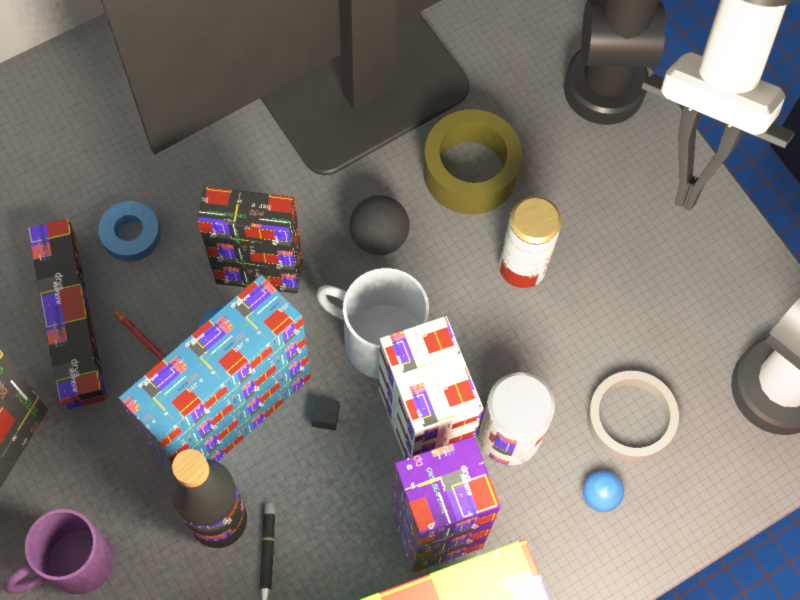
What is the depth value of the box located at (222, 377)? Roughly is fine. Tell me briefly.
Somewhere near 1.2m.

What is the depth value of the can located at (529, 241)? Roughly is fine. Tell me briefly.
Somewhere near 1.3m.

What is the depth value of the mug located at (376, 312)? Roughly is fine. Tell me briefly.
Somewhere near 1.4m.

What is the depth value of the point at (214, 544)? Roughly is fine. Tell me briefly.
Somewhere near 1.3m.

What is the depth value of the point at (501, 76)? Roughly is fine. Tell me briefly.
Somewhere near 1.6m.

What is the depth value of the point at (17, 586)? Roughly is fine. Tell me briefly.
Somewhere near 1.3m.

Give me the range from the camera to the point at (65, 326). Roughly is fine. Tell me briefly.
About 1.4m.

What's the spatial distance between the mug located at (376, 312) and the can located at (529, 241)? Roughly is fine. Tell me briefly.
I'd say 0.2m.

